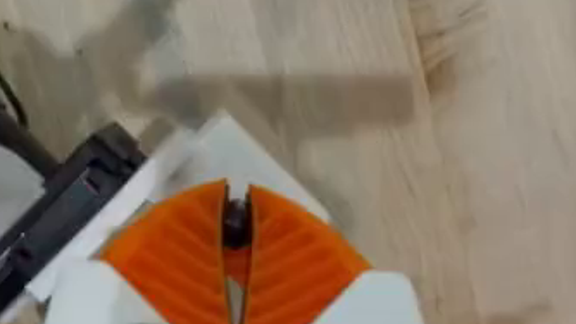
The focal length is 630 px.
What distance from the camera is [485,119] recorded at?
0.41m

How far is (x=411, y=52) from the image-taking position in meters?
0.40

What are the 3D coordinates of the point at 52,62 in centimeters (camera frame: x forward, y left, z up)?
(37.2, 14.3, 6.1)

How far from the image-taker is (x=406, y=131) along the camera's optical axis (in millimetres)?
401

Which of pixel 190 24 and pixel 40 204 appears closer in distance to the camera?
pixel 40 204

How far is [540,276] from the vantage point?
419 mm

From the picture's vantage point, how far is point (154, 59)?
0.38 meters

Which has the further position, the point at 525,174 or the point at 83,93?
the point at 525,174

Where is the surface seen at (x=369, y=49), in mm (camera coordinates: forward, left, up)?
(393, -49, 68)

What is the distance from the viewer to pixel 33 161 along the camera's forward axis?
208 mm

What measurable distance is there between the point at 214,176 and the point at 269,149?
18.9cm

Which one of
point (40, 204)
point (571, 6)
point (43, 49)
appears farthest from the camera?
point (571, 6)

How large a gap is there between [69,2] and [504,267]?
31.7 cm

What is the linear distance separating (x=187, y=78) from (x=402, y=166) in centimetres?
14.4

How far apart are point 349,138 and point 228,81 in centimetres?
8.2

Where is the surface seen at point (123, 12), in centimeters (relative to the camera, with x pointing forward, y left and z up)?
(37.4, 9.9, 9.0)

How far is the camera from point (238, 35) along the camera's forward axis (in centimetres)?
38.3

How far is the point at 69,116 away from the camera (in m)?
0.38

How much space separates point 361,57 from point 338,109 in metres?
0.03

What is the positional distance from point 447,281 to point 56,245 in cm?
28.6

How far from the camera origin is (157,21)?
37.7 cm

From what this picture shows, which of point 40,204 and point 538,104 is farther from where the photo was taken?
point 538,104

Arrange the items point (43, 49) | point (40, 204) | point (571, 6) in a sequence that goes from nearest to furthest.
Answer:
point (40, 204)
point (43, 49)
point (571, 6)
